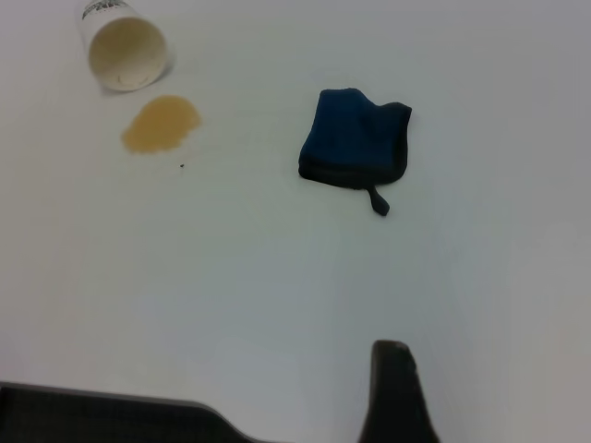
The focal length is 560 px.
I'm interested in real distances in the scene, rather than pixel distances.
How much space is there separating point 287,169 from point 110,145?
0.19m

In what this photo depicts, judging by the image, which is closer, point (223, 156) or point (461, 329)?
point (461, 329)

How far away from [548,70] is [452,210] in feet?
0.78

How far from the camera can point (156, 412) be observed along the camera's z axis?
1.501ft

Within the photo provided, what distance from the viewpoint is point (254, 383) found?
1.538ft

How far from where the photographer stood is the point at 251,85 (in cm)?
64.9

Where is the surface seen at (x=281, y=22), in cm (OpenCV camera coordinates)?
(-1.2, -25.5, 70.6)

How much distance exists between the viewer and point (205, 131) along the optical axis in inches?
24.17

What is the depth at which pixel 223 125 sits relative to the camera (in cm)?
61.8

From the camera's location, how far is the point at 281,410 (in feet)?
1.50

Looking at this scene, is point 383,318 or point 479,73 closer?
point 383,318

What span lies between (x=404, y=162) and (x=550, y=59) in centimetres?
24.2

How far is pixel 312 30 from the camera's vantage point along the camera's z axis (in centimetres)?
69.7

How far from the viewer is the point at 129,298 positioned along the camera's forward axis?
511 mm

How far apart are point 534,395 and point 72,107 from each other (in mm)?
547

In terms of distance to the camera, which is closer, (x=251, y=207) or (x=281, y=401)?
(x=281, y=401)

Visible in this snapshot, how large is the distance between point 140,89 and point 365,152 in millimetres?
271

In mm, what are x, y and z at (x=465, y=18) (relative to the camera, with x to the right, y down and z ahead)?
(218, -259, 705)

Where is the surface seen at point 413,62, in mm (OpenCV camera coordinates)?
(145, -194, 666)

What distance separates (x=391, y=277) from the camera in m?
0.52

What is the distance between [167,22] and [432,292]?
467mm
